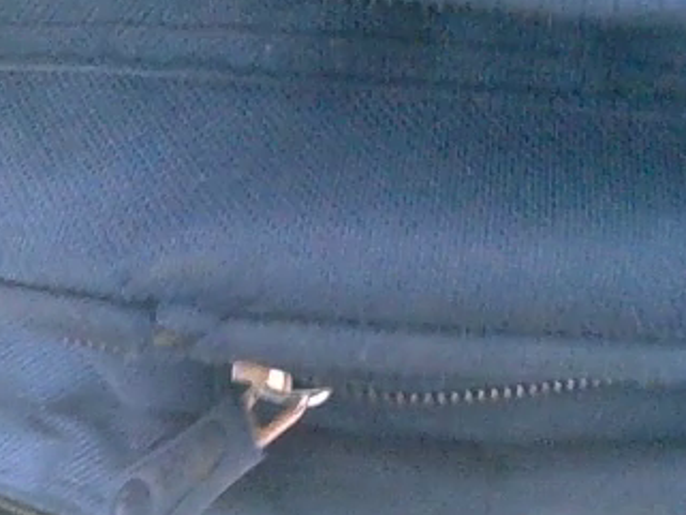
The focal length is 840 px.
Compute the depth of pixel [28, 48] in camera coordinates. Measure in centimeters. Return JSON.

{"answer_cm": 10}

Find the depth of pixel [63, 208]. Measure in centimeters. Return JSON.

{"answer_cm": 9}

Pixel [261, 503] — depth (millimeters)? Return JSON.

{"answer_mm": 118}

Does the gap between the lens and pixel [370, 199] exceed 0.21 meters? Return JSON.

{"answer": false}

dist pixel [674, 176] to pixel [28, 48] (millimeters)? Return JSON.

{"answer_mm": 75}

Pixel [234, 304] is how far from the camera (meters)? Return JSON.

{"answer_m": 0.10}

